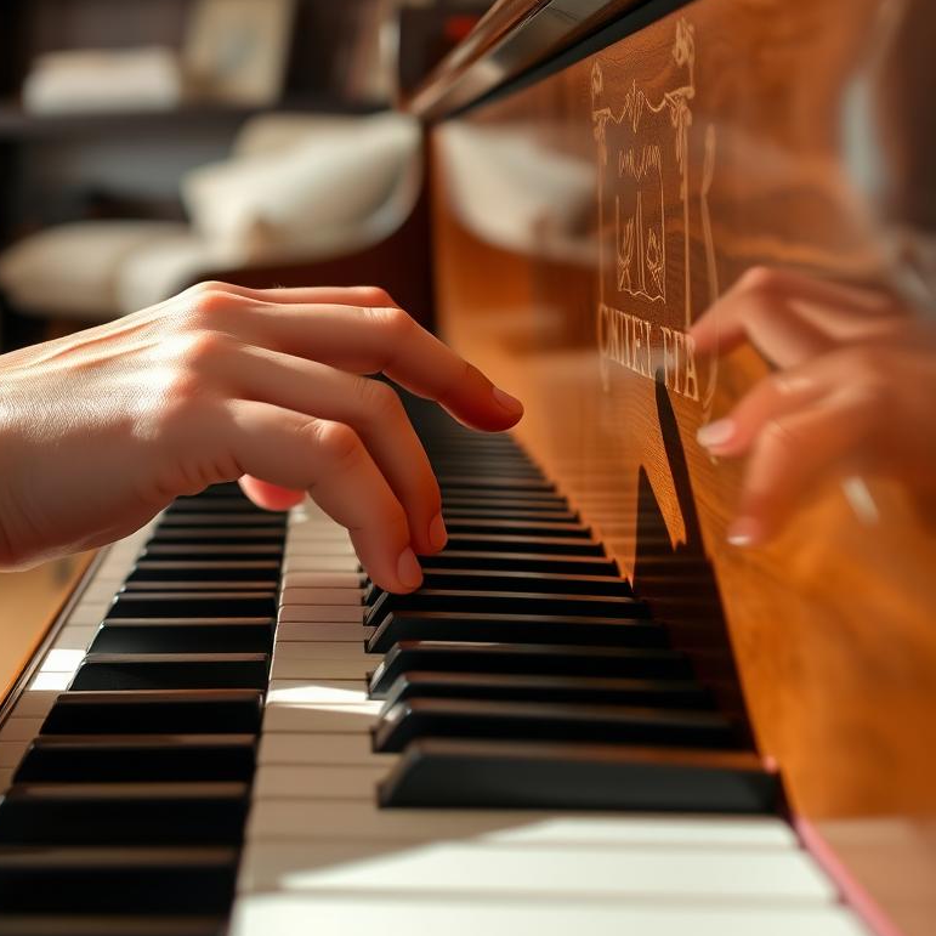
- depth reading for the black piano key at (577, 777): 49.7 cm
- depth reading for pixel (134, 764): 50.7 cm
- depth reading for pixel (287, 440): 53.6 cm
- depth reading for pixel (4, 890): 48.0 cm
